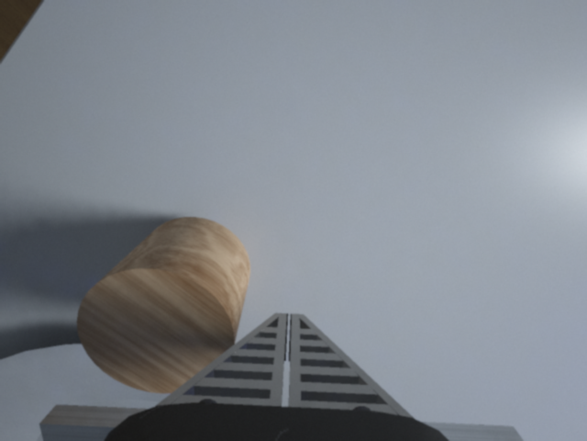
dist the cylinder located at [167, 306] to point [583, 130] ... 19.3 cm
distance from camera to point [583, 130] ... 13.9 cm
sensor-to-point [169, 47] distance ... 12.5 cm
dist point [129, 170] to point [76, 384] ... 12.9 cm
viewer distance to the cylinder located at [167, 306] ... 10.7 cm
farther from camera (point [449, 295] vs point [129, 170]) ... point [449, 295]
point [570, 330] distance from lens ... 17.8 cm
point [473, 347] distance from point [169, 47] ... 22.3 cm
